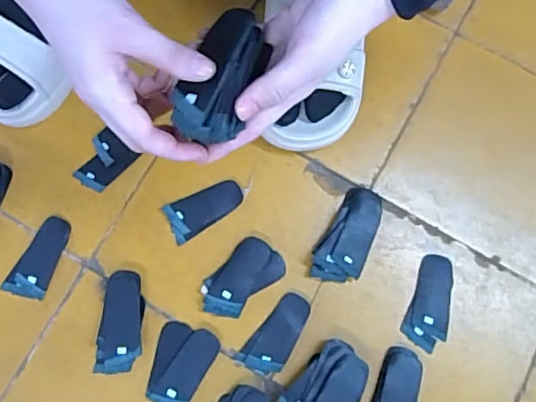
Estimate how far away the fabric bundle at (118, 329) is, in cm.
51.4
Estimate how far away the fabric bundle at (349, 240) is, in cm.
53.4
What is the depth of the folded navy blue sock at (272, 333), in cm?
51.5
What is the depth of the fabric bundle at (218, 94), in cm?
35.2
